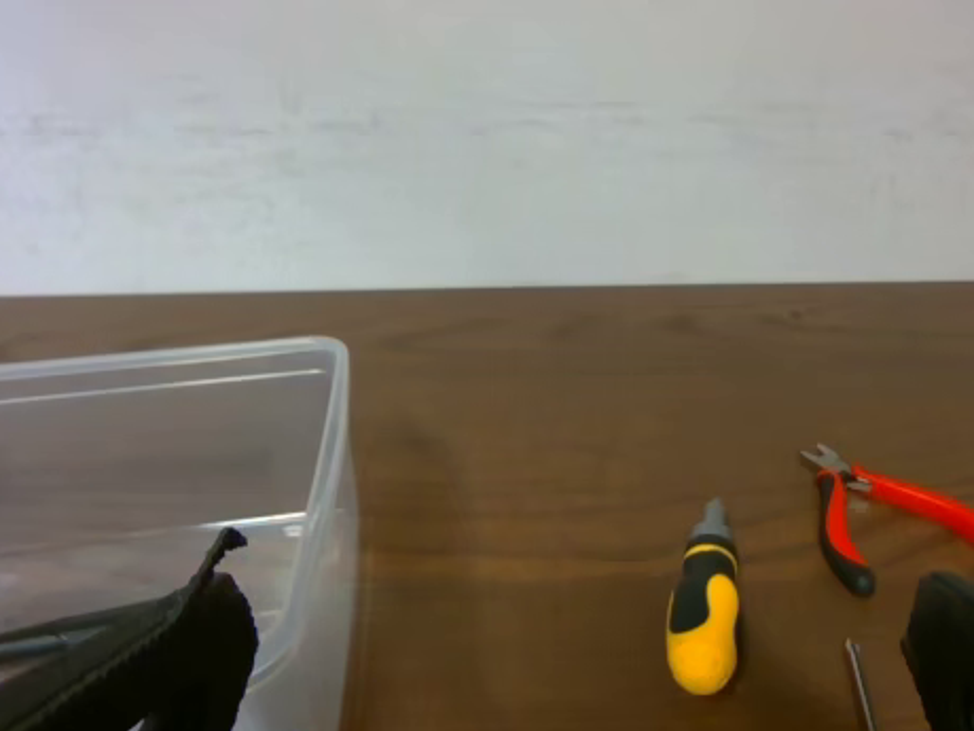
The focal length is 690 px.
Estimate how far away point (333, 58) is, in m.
0.51
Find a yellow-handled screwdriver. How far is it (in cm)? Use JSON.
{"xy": [704, 600], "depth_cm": 27.3}
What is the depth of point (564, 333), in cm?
54.0
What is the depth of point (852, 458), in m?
0.40
